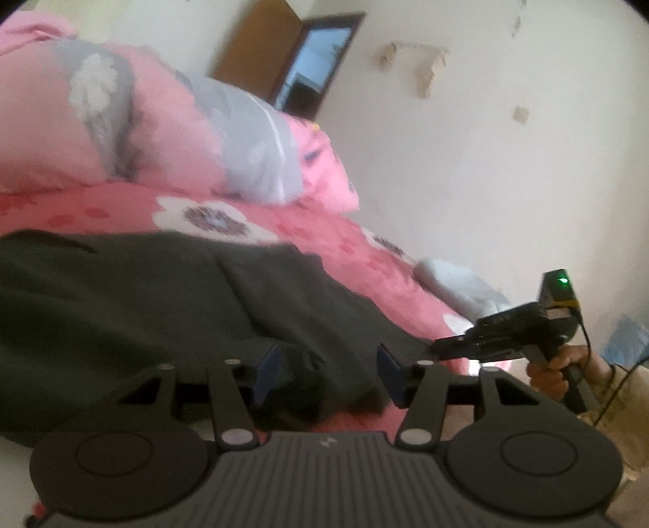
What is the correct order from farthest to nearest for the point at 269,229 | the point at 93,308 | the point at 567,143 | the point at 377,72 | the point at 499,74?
1. the point at 377,72
2. the point at 499,74
3. the point at 567,143
4. the point at 269,229
5. the point at 93,308

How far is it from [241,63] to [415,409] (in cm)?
284.3

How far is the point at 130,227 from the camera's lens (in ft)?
1.234

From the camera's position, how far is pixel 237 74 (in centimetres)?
210.8

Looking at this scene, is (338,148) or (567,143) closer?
(567,143)

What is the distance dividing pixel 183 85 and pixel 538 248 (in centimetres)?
173.0

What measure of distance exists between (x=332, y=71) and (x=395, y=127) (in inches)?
33.97

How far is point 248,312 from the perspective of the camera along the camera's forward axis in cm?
28.6

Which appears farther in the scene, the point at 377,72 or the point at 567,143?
the point at 377,72

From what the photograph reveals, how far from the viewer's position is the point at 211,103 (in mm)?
527

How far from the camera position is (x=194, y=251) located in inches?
12.77

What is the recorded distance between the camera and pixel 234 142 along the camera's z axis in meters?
0.577

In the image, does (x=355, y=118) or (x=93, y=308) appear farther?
(x=355, y=118)

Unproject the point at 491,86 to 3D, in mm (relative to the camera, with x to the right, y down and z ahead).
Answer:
(1019, -1193, 1372)

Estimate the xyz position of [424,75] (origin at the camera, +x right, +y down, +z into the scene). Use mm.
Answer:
(656, -1373, 1609)

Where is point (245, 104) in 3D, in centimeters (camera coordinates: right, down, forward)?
(-18.5, -40.2, 59.1)

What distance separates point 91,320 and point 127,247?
0.119 meters

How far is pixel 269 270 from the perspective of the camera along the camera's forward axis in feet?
1.195

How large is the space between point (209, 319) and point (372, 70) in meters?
2.287

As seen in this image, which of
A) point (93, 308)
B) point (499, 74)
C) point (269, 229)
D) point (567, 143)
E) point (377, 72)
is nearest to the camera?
point (93, 308)

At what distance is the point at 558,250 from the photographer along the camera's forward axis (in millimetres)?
1290

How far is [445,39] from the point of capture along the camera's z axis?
1.469 m

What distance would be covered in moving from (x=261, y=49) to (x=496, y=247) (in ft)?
8.155
